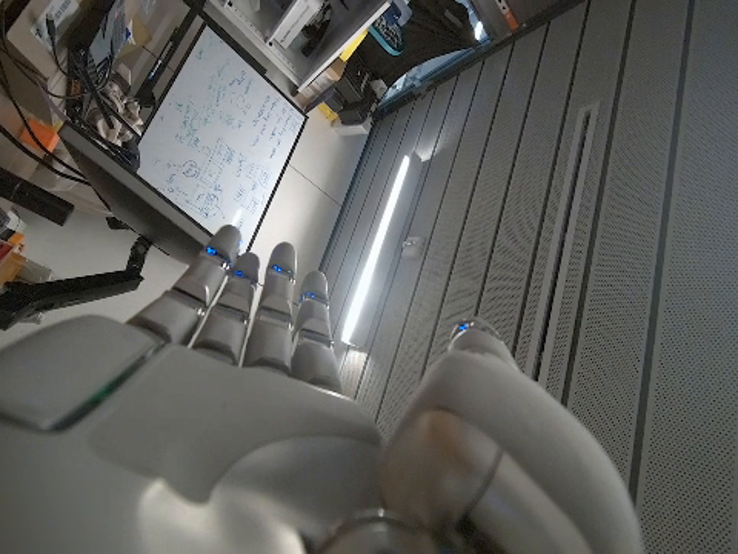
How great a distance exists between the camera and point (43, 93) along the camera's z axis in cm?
54.6

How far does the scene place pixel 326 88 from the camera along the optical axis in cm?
240.5

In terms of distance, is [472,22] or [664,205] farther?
[472,22]

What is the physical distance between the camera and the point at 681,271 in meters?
1.20

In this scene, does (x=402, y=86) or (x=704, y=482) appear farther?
(x=402, y=86)

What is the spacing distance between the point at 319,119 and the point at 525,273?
200.4 centimetres

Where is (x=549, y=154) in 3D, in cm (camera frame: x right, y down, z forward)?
(85.1, -53.8, 174.1)

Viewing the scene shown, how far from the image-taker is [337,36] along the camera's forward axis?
6.963 feet

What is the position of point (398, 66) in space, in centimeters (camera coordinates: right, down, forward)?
(19.5, -136.3, 246.6)

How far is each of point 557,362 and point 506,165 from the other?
101.3 cm

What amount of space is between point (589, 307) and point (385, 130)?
7.138 ft

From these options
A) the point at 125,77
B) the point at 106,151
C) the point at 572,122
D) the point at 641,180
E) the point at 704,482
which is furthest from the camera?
the point at 572,122

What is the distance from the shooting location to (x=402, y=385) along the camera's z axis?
1737 mm

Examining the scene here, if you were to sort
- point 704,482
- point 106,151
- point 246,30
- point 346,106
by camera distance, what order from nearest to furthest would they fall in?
point 106,151 → point 704,482 → point 246,30 → point 346,106

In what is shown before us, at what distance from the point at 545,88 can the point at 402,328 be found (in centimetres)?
140.7

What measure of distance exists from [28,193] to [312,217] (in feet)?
7.63

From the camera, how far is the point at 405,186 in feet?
7.53

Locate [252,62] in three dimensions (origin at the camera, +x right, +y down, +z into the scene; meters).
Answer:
(-0.740, -1.246, 2.110)

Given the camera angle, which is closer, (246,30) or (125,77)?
(125,77)

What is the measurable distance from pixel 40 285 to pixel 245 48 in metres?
2.11

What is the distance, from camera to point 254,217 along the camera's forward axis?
6.957ft

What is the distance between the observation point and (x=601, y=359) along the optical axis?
1231 mm

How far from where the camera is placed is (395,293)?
6.690 ft
